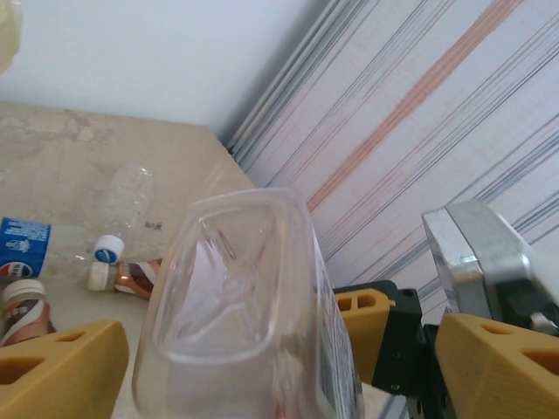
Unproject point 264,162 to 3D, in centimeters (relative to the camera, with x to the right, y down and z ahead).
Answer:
(-3.0, -11.3, 86.8)

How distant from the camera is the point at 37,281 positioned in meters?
0.341

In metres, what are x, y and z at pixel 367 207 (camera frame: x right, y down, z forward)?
(0.196, 0.000, 0.733)

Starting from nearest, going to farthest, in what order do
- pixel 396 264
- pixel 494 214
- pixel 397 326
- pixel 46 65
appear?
pixel 494 214 < pixel 397 326 < pixel 46 65 < pixel 396 264

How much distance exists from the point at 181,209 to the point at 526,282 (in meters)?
0.545

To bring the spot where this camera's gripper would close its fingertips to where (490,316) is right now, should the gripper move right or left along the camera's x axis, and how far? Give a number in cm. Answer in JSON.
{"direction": "right", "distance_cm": 6.4}

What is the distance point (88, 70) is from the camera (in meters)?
0.568

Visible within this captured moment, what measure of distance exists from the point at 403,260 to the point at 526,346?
67.1cm

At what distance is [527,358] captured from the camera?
0.066m

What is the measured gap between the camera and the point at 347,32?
718 millimetres

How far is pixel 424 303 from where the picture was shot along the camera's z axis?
0.686 metres

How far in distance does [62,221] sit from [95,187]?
0.284ft

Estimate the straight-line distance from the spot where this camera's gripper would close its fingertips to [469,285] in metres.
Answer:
0.060

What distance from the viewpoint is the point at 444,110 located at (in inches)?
25.00

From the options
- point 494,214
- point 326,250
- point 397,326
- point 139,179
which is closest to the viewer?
point 494,214

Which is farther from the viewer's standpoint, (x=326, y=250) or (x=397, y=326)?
(x=326, y=250)

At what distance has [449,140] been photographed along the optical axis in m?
0.635

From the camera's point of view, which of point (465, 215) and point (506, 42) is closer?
point (465, 215)

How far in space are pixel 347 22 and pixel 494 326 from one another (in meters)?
0.769

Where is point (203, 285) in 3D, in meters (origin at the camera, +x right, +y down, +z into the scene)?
(-0.019, 0.021, 0.089)

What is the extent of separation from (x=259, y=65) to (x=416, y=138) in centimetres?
40.4

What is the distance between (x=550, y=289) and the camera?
93 mm

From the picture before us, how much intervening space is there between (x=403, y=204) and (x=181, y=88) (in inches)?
20.62

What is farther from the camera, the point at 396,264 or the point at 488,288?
the point at 396,264

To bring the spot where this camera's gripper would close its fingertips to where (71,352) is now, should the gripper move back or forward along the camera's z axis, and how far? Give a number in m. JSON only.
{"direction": "back", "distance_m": 0.021}

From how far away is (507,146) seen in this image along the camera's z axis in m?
0.586

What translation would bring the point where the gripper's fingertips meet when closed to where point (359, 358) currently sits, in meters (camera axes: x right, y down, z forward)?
(0.042, 0.044, 0.081)
